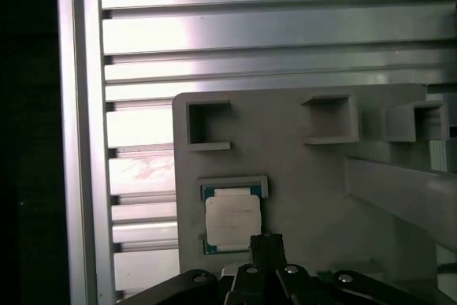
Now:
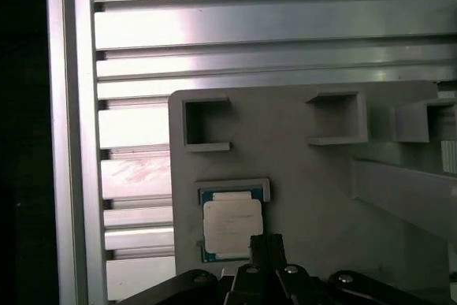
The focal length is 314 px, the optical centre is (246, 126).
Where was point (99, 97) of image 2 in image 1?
[107, 99]
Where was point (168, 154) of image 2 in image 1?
[172, 153]
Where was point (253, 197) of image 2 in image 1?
[252, 193]
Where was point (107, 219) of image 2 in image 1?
[115, 214]
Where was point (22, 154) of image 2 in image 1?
[25, 154]
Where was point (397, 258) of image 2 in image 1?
[388, 250]
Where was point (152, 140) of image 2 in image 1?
[157, 140]
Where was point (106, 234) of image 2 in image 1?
[114, 228]
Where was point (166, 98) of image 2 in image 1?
[170, 100]
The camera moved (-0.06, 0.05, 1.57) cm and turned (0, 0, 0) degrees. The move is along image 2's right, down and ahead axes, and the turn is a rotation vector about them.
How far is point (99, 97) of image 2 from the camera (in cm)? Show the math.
In image 1: (107, 99)
Lens distortion: small
With the camera's turn undone = (107, 99) rotated by (0, 0, 0) degrees = (107, 99)
Shift in x = 107 - 99 = 8 px, too small to triangulate
Depth: about 25.0 cm
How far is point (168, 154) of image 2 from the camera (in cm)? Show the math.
In image 1: (172, 153)
Lens distortion: small
With the camera's turn undone = (172, 153) rotated by (0, 0, 0) degrees = (172, 153)
Shift in x = 172 - 168 = 4 px, too small to triangulate
Depth: about 25.0 cm
